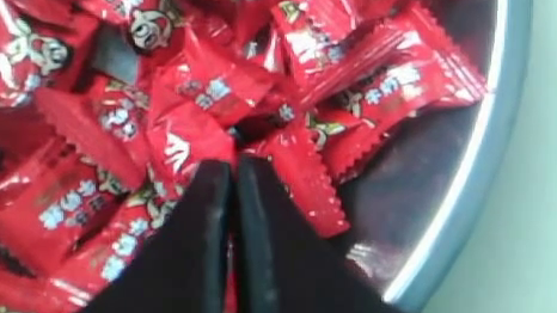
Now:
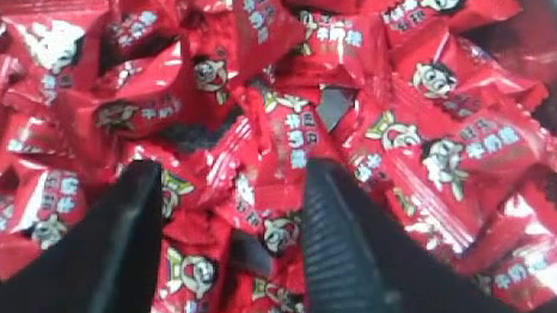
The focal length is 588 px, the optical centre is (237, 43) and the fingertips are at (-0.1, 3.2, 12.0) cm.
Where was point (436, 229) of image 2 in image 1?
[315, 33]
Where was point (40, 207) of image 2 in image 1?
out of view
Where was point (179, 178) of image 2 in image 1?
out of view
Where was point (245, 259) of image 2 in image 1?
[107, 65]
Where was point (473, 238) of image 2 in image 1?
[351, 31]
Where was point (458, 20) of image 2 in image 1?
out of view
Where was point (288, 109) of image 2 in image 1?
out of view
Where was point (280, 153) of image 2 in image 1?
out of view
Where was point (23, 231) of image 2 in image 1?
out of view
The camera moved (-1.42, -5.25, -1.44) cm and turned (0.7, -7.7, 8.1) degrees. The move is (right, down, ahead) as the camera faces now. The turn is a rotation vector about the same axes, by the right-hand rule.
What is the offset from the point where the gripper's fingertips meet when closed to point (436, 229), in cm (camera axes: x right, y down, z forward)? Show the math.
In image 1: (315, 33)
Lens distortion: small
With the camera's turn undone = (315, 33) rotated by (-0.7, 7.7, -8.1) degrees = (395, 23)
Shift in y = 23 - 229 = -206 px
Pixels from centre = 23 - 43 = -20 px
Depth = (focal length * move down - pixels from centre * move ahead) / shift = (588 * (-5.25) - (-20) * (-1.44)) / (-206) = (-3087 - 28.8) / (-206) = -3115.8 / (-206) = 15.1 cm
Right of the camera = (x - centre x) * depth / focal length = (436 - 237) * 15.1 / 588 = 5.1 cm
Down from the camera = (y - centre y) * depth / focal length = (229 - 43) * 15.1 / 588 = 4.8 cm
From the fingertips = (right, down, depth) - fingertips = (5.1, 4.8, 15.1) - (-0.1, 3.2, 12.0) = (5.2, 1.6, 3.1) cm
Would closing now pinch that exact spot? no
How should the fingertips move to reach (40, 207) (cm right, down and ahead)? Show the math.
In image 1: out of view, so can't triangulate
Estimated depth: about 15.2 cm
Right of the camera = (x - centre x) * depth / focal length = (40 - 237) * 15.2 / 588 = -5.1 cm
Down from the camera = (y - centre y) * depth / focal length = (207 - 43) * 15.2 / 588 = 4.2 cm
From the fingertips = (right, down, depth) - fingertips = (-5.1, 4.2, 15.2) - (-0.1, 3.2, 12.0) = (-5.0, 1.0, 3.2) cm
Would closing now pinch that exact spot? no
